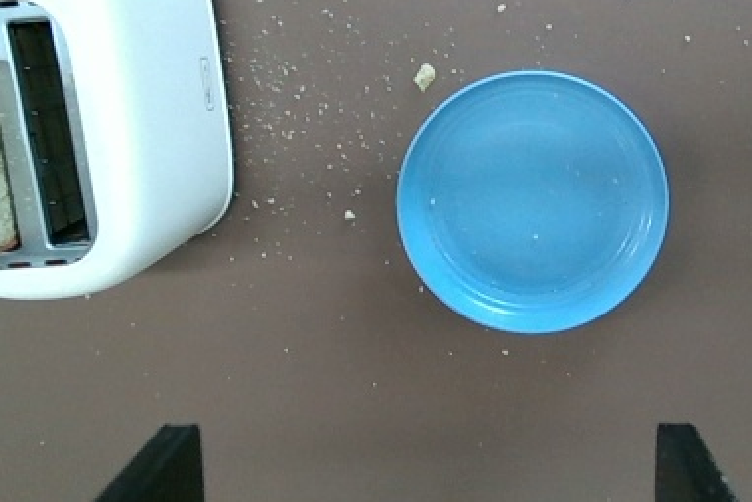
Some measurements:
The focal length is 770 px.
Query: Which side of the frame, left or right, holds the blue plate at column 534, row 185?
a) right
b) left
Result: a
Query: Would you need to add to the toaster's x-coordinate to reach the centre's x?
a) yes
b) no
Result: a
